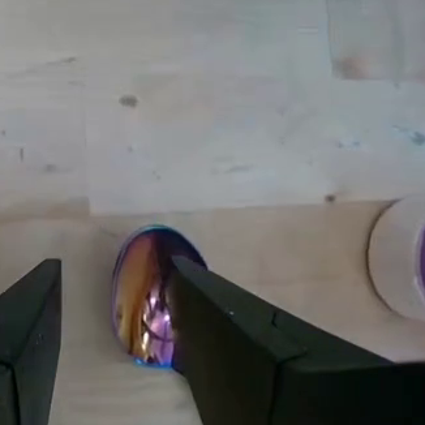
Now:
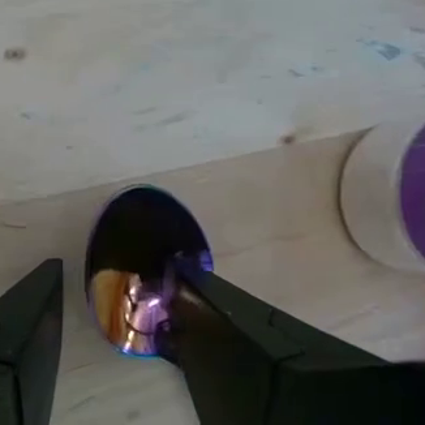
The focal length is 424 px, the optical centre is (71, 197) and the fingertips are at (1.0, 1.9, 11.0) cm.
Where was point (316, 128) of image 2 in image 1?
[352, 192]
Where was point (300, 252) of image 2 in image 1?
[328, 292]
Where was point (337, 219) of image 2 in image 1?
[362, 270]
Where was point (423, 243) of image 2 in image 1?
out of view
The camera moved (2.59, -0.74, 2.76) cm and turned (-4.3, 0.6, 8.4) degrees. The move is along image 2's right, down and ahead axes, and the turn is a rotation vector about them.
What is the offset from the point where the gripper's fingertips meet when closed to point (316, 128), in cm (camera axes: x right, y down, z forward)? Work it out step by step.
In image 1: (352, 192)
Lens distortion: small
Without the rotation = (352, 192) rotated by (4.3, -0.6, -8.4) degrees = (342, 120)
Shift in x = 342 − 316 = 26 px
Pixels from centre = 342 − 71 = 271 px
Depth = (focal length × move right − pixels from centre × move ahead) ÷ shift = (424 × 2.59 − 271 × 2.76) ÷ 26 = (1098.16 − 747.96) ÷ 26 = 350.2 ÷ 26 = 13.5 cm
Right of the camera = (x − centre x) × depth ÷ focal length = (316 − 71) × 13.5 ÷ 424 = 7.8 cm
Down from the camera = (y − centre y) × depth ÷ focal length = (128 − 197) × 13.5 ÷ 424 = -2.2 cm
Offset = (right, down, depth) − fingertips = (7.8, -2.2, 13.5) − (1.0, 1.9, 11.0) = (6.8, -4.1, 2.5) cm
If I closed now, would that point be between the fingertips? no
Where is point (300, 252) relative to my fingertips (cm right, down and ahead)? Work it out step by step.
In image 1: (328, 292)
Lens distortion: small
Without the rotation = (328, 292) rotated by (4.3, -0.6, -8.4) degrees = (328, 221)
Shift in y = 221 − 252 = -31 px
Pixels from centre = 221 − 197 = 24 px
Depth = (focal length × move down − pixels from centre × move ahead) ÷ shift = (424 × (-0.74) − 24 × 2.76) ÷ (-31) = (-313.76 − 66.24) ÷ (-31) = -380 ÷ (-31) = 12.3 cm
Right of the camera = (x − centre x) × depth ÷ focal length = (300 − 71) × 12.3 ÷ 424 = 6.6 cm
Down from the camera = (y − centre y) × depth ÷ focal length = (252 − 197) × 12.3 ÷ 424 = 1.6 cm
Offset = (right, down, depth) − fingertips = (6.6, 1.6, 12.3) − (1.0, 1.9, 11.0) = (5.6, -0.3, 1.3) cm
If I closed now, would that point be between the fingertips? no
